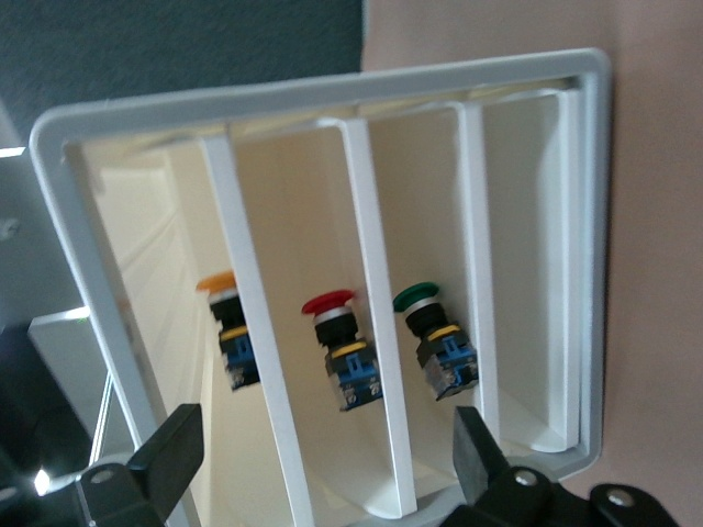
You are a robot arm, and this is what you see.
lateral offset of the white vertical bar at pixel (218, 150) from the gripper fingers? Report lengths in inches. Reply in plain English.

My estimate is 2.1 in left.

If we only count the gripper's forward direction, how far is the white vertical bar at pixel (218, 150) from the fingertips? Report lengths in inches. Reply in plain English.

Around 1.6 in forward.

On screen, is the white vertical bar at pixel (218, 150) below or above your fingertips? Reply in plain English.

In the picture, the white vertical bar at pixel (218, 150) is above the fingertips.

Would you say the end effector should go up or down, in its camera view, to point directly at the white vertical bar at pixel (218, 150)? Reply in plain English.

The gripper should go up.

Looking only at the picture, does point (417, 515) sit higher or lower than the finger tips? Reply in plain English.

In the picture, point (417, 515) appears lower than the finger tips.

